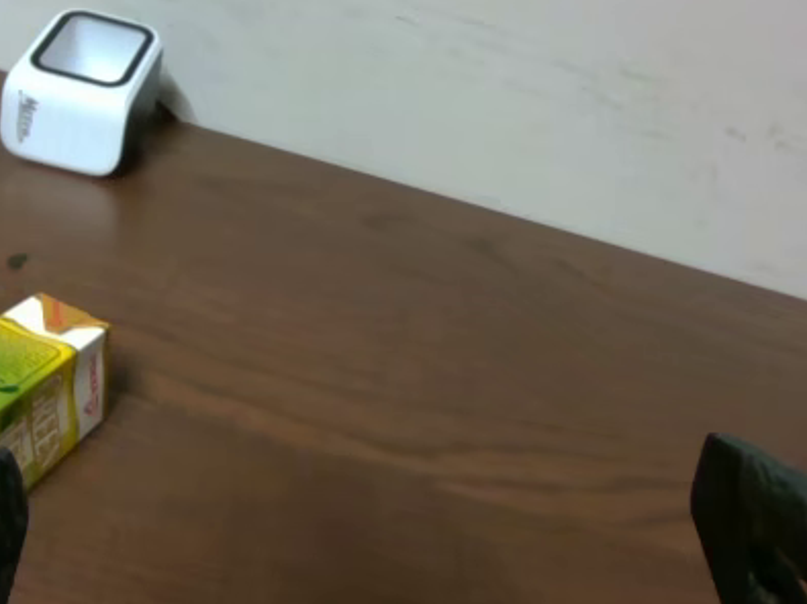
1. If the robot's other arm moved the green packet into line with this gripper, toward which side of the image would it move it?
right
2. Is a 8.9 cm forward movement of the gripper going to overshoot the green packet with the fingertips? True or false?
false
